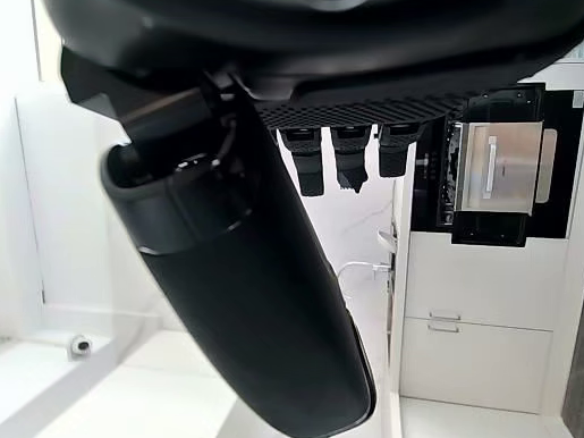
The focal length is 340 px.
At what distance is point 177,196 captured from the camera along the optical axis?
2.45 inches

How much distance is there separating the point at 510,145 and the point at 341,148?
1.154m

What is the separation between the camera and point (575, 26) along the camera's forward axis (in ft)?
0.162

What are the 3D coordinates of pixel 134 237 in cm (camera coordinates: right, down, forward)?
(-3.2, 0.4, 7.2)

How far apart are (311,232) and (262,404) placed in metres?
0.048

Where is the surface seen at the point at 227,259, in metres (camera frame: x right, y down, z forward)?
(-0.013, 0.008, 0.069)

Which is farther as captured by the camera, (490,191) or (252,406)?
(490,191)

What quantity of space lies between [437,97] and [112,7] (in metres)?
0.055

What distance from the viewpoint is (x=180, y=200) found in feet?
0.205

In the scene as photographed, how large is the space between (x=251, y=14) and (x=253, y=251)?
0.042m

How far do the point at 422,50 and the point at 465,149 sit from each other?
1.217 meters

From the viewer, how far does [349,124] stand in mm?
105

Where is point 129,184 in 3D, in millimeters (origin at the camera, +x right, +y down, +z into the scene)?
(-30, -7, 66)

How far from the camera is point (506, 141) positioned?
1.081 meters

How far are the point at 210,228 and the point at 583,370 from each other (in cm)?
198.1

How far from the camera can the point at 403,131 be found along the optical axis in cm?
14.2

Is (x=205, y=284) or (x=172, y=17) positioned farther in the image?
(x=205, y=284)

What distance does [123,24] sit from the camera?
4.9 cm

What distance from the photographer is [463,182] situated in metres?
1.135

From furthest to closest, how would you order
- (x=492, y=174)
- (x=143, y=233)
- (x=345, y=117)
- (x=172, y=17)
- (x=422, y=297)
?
1. (x=422, y=297)
2. (x=492, y=174)
3. (x=345, y=117)
4. (x=143, y=233)
5. (x=172, y=17)

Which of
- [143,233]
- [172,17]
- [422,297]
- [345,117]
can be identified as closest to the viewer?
[172,17]

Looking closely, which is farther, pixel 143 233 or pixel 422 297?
pixel 422 297

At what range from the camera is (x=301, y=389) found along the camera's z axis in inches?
3.48
